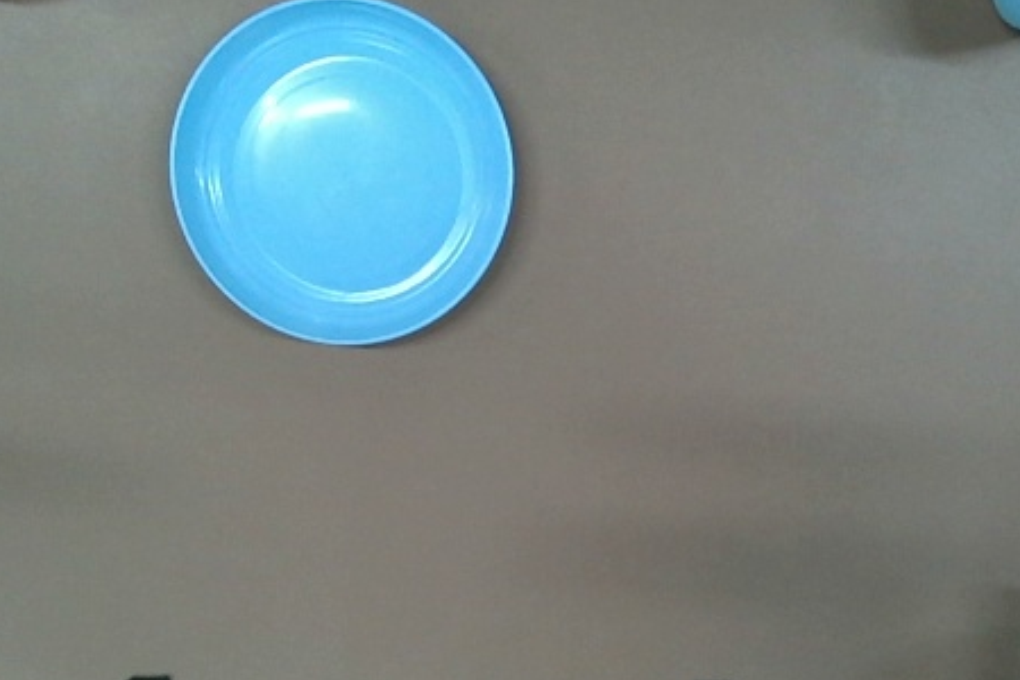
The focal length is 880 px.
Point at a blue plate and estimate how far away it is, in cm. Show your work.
Location: (341, 137)
Endpoints: (171, 170), (511, 170)
Apparent size = 511 − 171 = 340 px
True size ≈ 19.8 cm
Depth = focal length × true size ÷ apparent size = 880 × 19.8 ÷ 340 = 51.2 cm
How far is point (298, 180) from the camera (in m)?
0.524
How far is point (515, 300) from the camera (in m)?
0.549
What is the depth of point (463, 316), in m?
0.551
